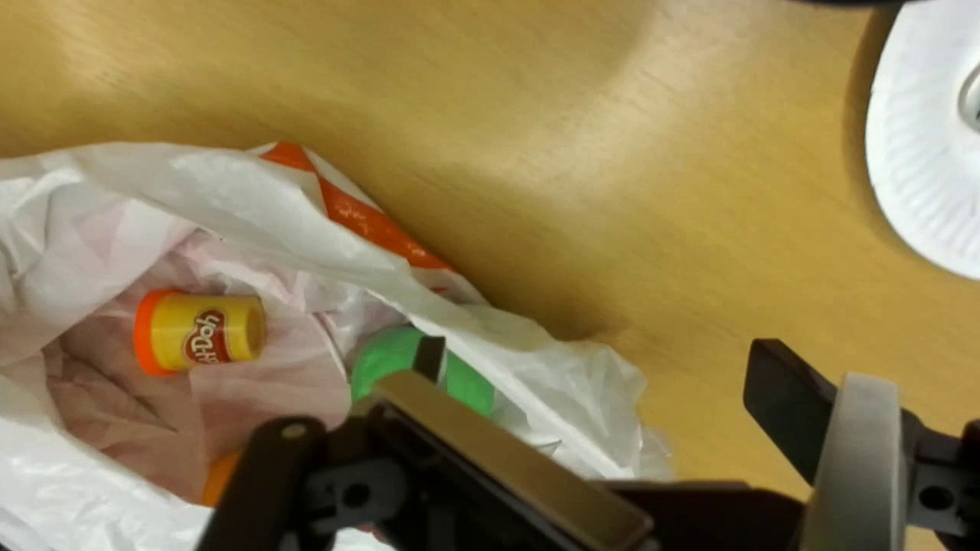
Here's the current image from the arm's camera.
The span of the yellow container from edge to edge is 4 cm.
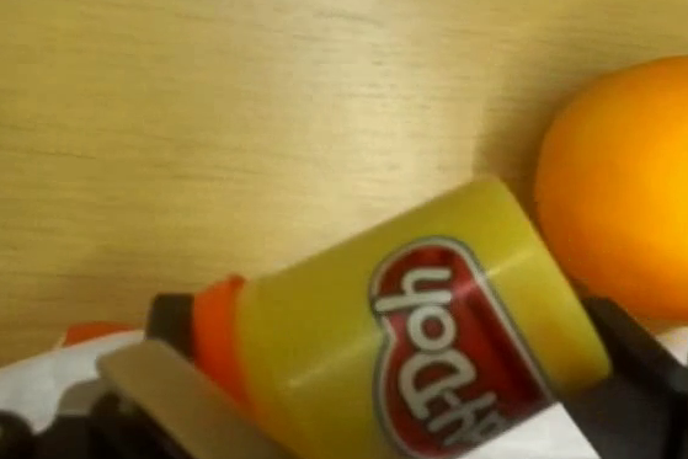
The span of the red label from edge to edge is 2 cm.
